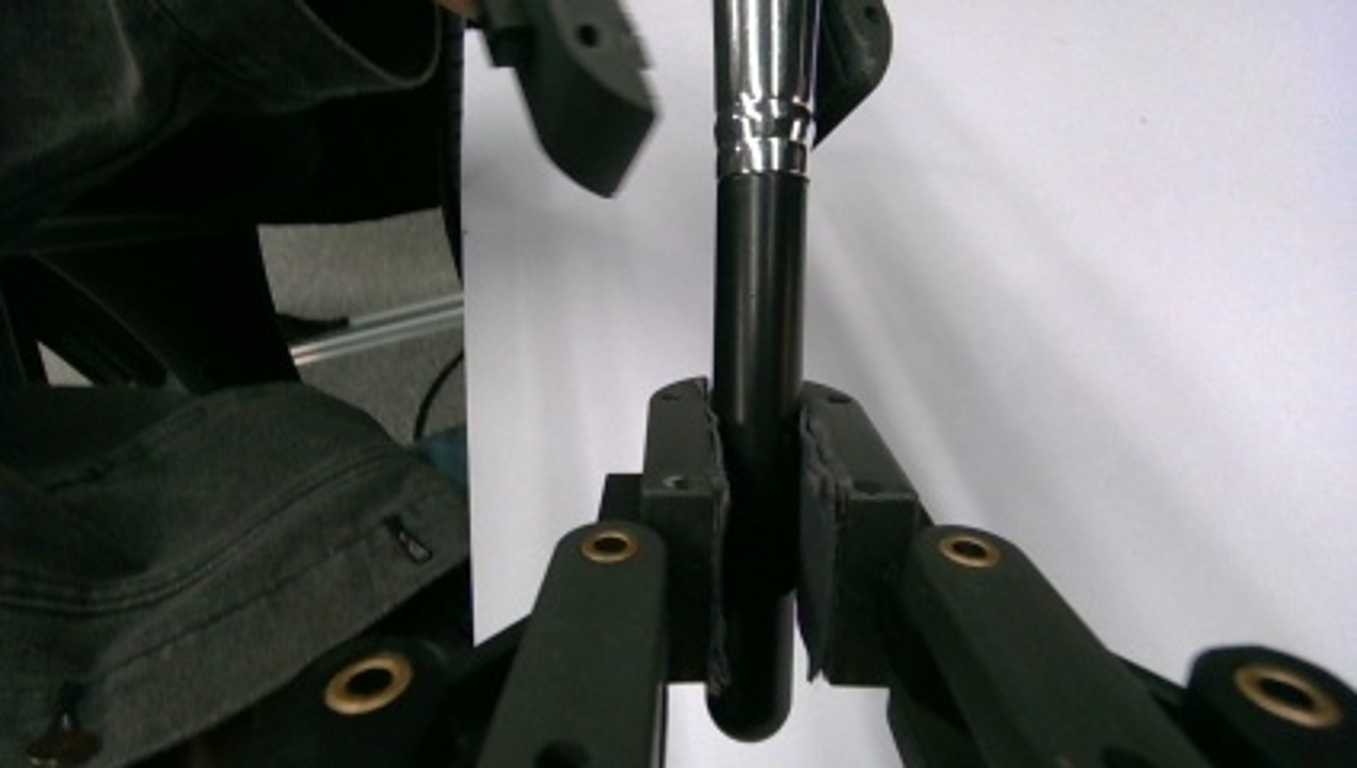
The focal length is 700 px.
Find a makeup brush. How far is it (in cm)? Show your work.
Pixel: (756, 289)
Opposite edges: (715, 370), (801, 371)
Size in pixels = sqrt((801 - 715)^2 + (371 - 370)^2) = 86 px
Real size: about 1.1 cm
Distance = focal length * real size / size in pixels = 700 * 1.1 / 86 = 9.0 cm
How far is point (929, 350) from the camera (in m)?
0.229
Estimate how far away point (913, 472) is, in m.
0.202
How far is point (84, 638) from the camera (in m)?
0.234
